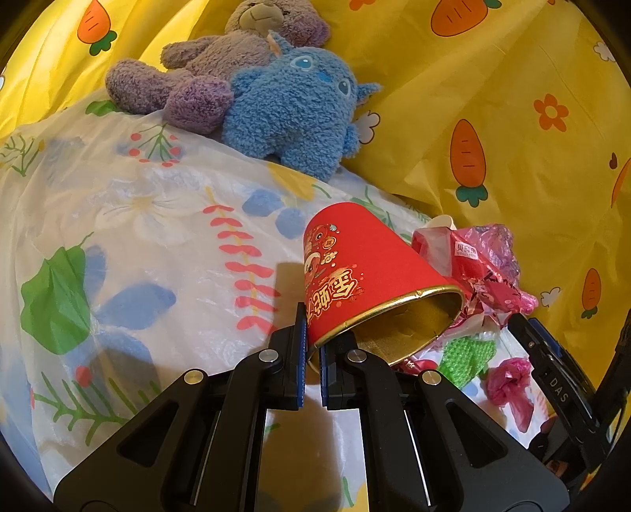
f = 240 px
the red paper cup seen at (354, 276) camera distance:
10 cm
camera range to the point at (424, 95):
26 cm
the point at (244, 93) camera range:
25 cm
